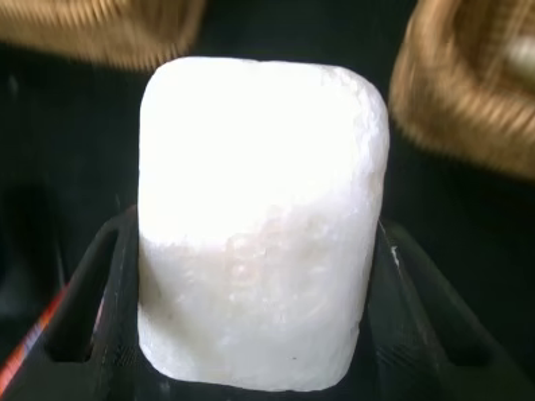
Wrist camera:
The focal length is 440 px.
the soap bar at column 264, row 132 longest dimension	90 mm.
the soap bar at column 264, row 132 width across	62 mm.
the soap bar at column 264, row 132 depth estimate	108 mm.
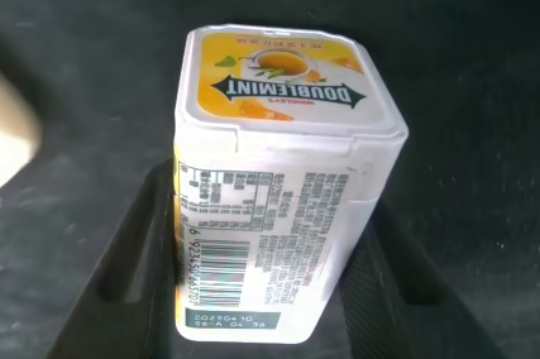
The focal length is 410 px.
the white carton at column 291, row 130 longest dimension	96 mm.
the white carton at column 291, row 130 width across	47 mm.
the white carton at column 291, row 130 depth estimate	83 mm.
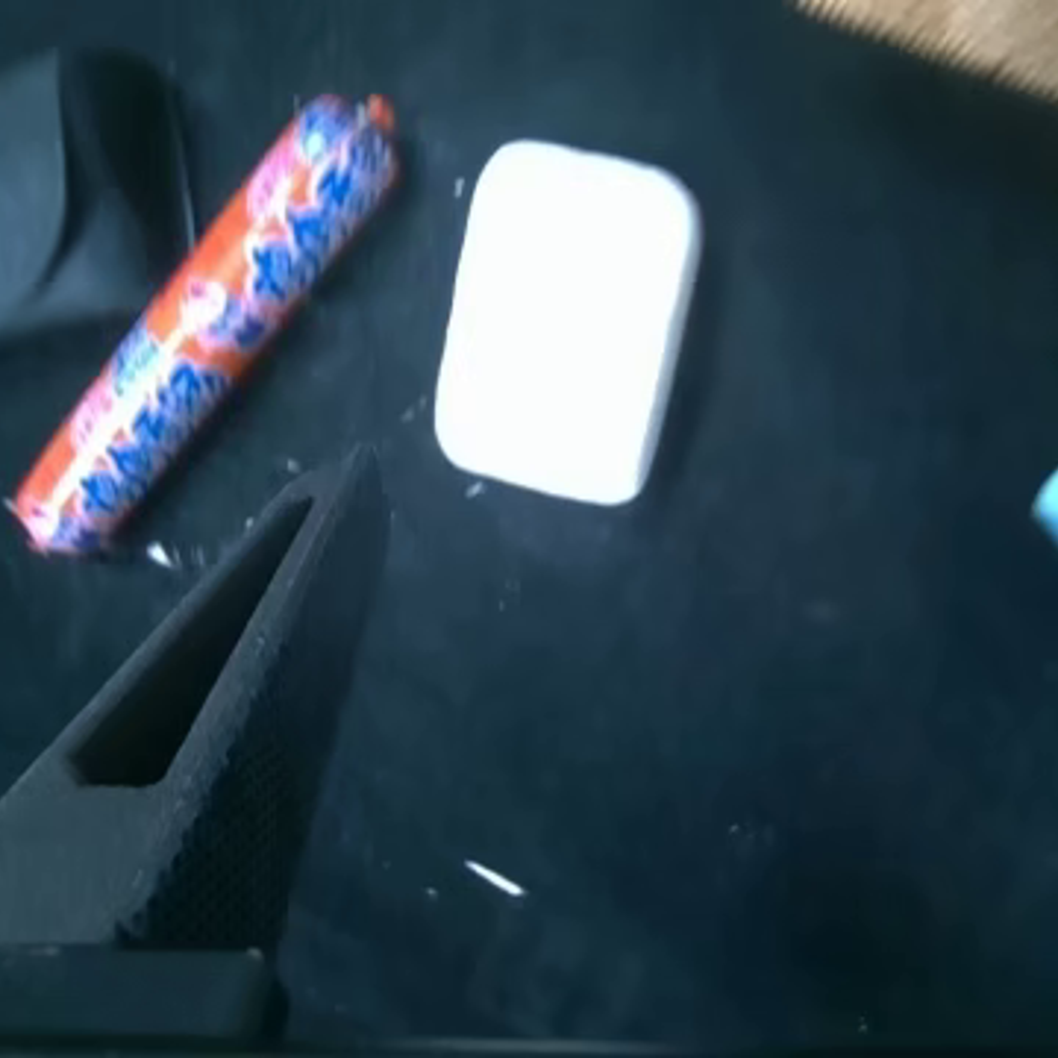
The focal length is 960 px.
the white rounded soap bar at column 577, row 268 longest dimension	86 mm.
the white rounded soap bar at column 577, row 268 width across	60 mm.
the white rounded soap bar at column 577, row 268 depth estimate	243 mm.
